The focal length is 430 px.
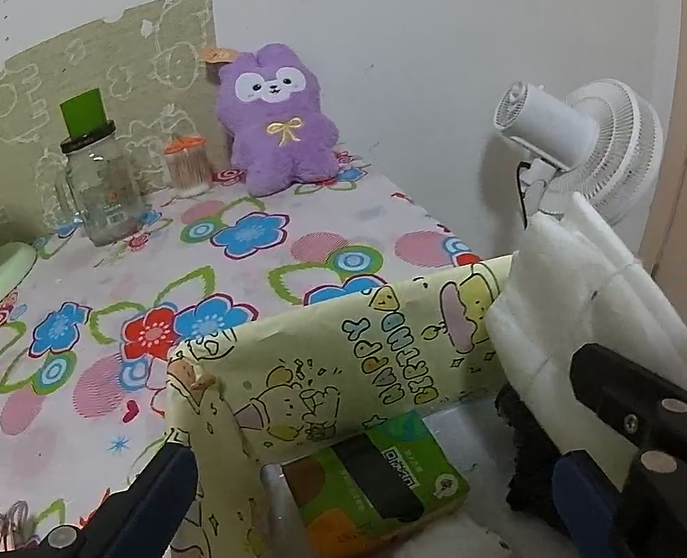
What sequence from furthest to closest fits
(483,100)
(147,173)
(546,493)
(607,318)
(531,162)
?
(483,100) → (531,162) → (147,173) → (546,493) → (607,318)

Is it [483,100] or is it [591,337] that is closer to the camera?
[591,337]

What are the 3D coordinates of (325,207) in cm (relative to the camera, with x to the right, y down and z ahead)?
(-2.0, -7.9, 46.7)

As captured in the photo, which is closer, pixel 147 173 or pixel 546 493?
pixel 546 493

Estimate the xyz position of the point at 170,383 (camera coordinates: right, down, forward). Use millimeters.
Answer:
(-62, 36, 142)

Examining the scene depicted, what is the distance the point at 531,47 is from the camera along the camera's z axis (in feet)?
2.204

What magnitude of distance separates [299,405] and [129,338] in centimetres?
21.0

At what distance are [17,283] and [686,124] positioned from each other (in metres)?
1.368

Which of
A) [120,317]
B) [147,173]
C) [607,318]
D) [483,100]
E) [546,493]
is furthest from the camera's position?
[483,100]

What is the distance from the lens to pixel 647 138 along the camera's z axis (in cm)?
49.5

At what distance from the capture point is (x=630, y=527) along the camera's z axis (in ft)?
0.160

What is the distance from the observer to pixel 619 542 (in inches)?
1.95

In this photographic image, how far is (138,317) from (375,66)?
0.511 meters

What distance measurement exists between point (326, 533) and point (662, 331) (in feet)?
0.473

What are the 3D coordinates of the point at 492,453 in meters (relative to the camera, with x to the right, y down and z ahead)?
(0.076, 0.089, 0.197)

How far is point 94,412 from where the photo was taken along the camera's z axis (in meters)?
0.262

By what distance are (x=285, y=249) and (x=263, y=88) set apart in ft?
0.784

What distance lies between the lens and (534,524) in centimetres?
16.2

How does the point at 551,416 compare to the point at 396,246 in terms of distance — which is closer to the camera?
the point at 551,416

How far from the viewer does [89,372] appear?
295 millimetres

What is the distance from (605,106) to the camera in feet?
1.849

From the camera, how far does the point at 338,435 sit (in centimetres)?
20.0

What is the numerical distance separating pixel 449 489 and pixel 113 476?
0.199 metres
